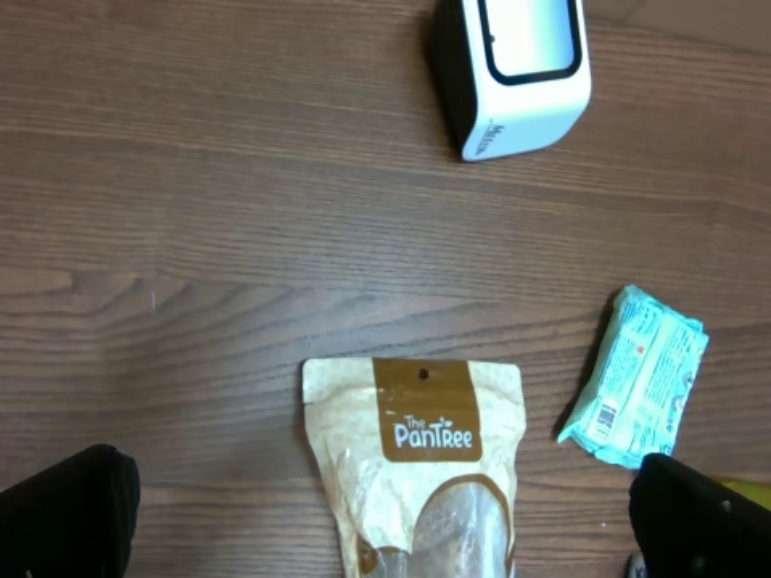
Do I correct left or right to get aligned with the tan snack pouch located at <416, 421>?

right

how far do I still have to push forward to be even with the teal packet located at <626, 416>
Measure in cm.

21.5

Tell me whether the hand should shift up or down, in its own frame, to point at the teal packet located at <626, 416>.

down

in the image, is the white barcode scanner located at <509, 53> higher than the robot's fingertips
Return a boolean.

true

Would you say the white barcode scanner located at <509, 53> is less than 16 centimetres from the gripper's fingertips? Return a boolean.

false

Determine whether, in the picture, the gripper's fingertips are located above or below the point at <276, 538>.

above

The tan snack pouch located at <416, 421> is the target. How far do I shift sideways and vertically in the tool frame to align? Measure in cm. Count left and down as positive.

[-2.2, 13.7]

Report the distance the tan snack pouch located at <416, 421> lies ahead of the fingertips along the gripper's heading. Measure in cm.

17.8

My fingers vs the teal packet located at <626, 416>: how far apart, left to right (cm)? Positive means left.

-17.1

